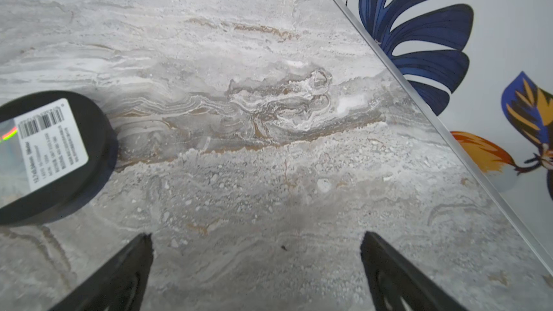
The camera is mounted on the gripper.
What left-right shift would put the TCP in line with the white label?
12.9 cm left
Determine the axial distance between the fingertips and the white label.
4.9 cm
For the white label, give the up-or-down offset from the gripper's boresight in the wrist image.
1.1 cm up
